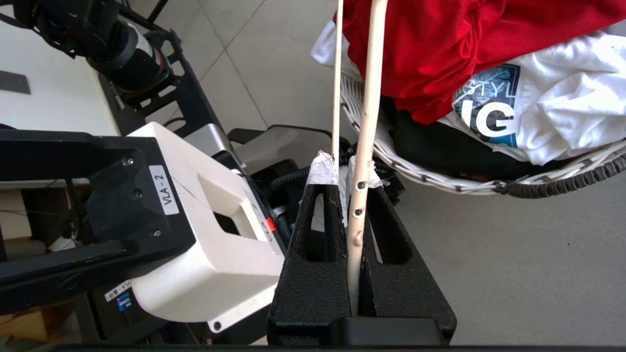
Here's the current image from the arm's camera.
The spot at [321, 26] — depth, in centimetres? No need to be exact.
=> Estimated at 89 centimetres.
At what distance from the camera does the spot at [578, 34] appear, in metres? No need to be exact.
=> Estimated at 0.30 metres.
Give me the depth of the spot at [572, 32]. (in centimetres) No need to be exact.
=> I'd estimate 30 centimetres.
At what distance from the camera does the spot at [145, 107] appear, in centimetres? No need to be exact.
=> It's 53 centimetres away.
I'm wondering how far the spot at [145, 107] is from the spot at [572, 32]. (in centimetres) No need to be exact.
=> Just about 59 centimetres.
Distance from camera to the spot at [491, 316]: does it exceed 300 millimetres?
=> Yes
